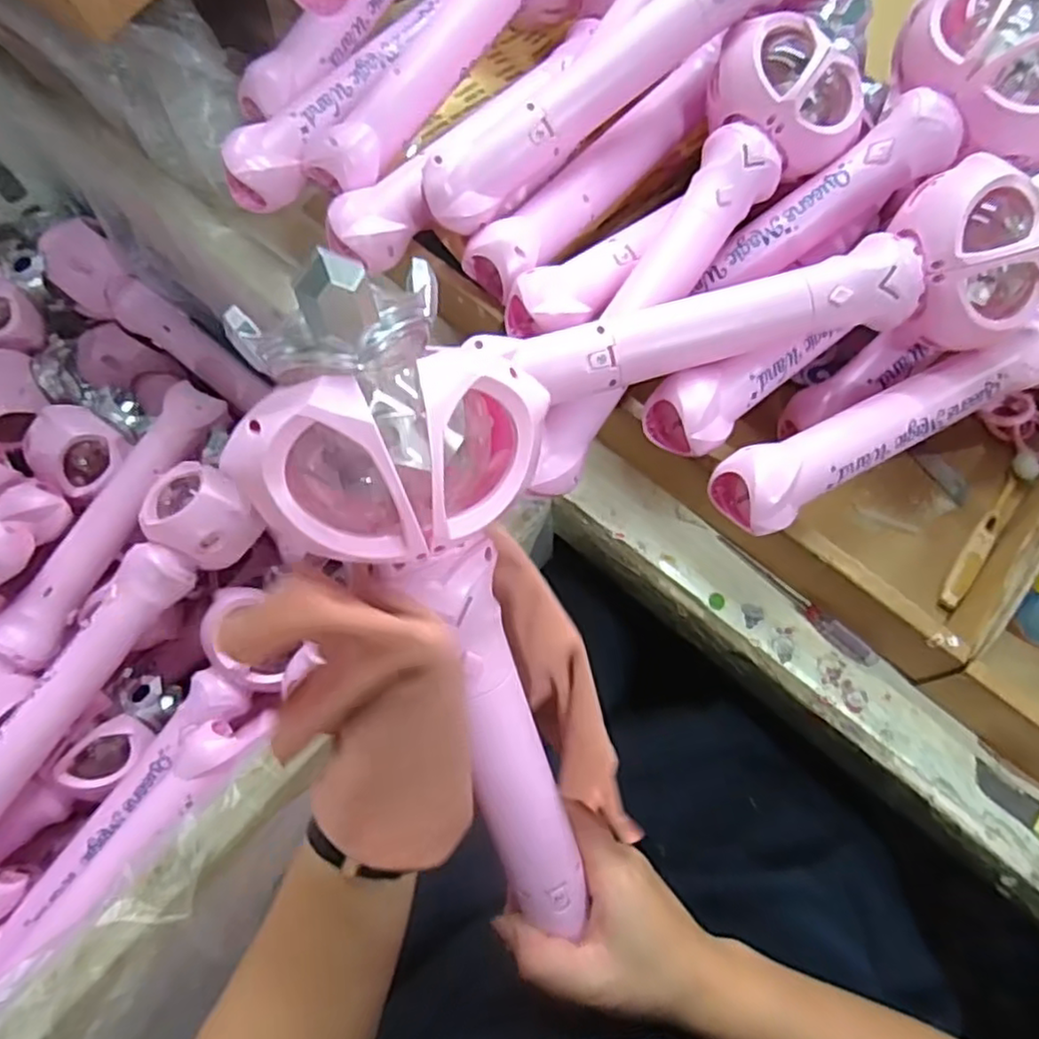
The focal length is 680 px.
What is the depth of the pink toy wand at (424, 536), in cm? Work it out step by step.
Edge pixels: (223, 322), (577, 855)
True size ~ 25.3 cm
Apparent size = sqrt((577 - 223)**2 + (855 - 322)**2) = 640 px
Depth = focal length * true size / apparent size = 680 * 25.3 / 640 = 26.9 cm
